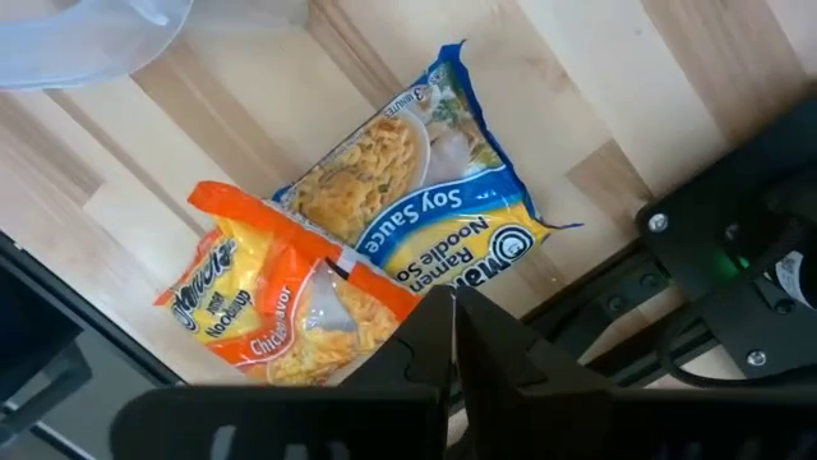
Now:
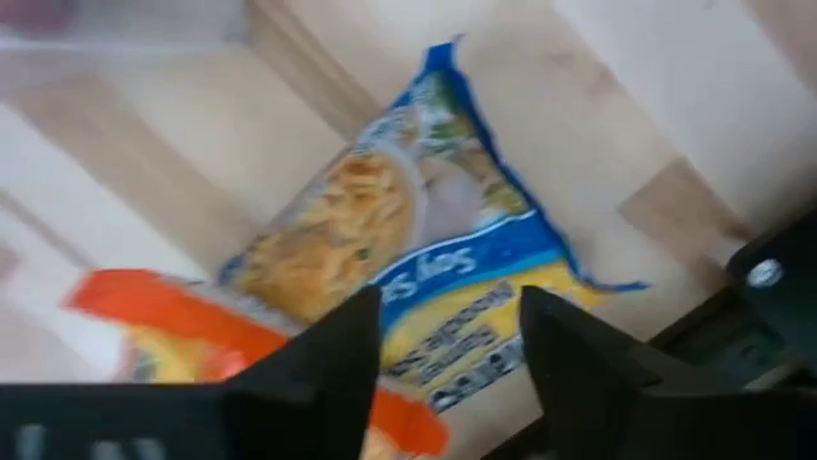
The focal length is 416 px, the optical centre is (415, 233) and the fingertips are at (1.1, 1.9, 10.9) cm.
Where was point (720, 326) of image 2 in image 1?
[630, 261]
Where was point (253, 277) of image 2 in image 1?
[300, 201]
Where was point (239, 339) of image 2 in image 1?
[295, 239]
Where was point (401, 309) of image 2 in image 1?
[406, 231]
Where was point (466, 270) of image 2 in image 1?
[455, 205]
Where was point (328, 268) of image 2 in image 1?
[357, 197]
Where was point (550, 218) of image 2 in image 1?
[515, 170]
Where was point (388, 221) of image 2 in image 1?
[403, 166]
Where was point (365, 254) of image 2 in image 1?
[385, 189]
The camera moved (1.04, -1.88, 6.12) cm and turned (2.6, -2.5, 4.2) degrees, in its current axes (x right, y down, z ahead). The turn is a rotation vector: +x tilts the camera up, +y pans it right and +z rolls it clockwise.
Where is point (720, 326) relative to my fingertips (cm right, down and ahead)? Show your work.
Same point in image 1: (630, 261)
Lens distortion: small
Without the rotation = (630, 261) rotated by (-2.6, 2.5, -4.2) degrees = (657, 264)
Disparity in x = 657 - 720 = -63 px
Pixels from centre = 657 - 415 = 242 px
Depth = (focal length × move right - pixels from centre × move ahead) / disparity = (416 × 1.04 - 242 × 6.12) / (-63) = (432.64 - 1481.04) / (-63) = -1048.4 / (-63) = 16.6 cm
Right of the camera ≈ 12.3 cm
Down from the camera ≈ 3.8 cm
Offset = (right, down, depth) - fingertips = (12.3, 3.8, 16.6) - (1.1, 1.9, 10.9) = (11.2, 1.9, 5.7) cm
Between the fingers? no
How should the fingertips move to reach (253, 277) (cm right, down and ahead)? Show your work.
Same point in image 1: (300, 201)
Lens distortion: small
Without the rotation = (300, 201) rotated by (-2.6, 2.5, -4.2) degrees = (318, 228)
Disparity in x = 318 - 253 = 65 px
Pixels from centre = 318 - 415 = -97 px
Depth = (focal length × move right - pixels from centre × move ahead) / disparity = (416 × 1.04 - (-97) × 6.12) / 65 = (432.64 - (-593.64)) / 65 = 1026.28 / 65 = 15.8 cm
Right of the camera = (x - centre x) × depth / focal length = (253 - 415) × 15.8 / 416 = -6.2 cm
Down from the camera = (y - centre y) × depth / focal length = (277 - 233) × 15.8 / 416 = 1.7 cm
Offset = (right, down, depth) - fingertips = (-6.2, 1.7, 15.8) - (1.1, 1.9, 10.9) = (-7.3, -0.2, 4.9) cm
Between the fingers? no
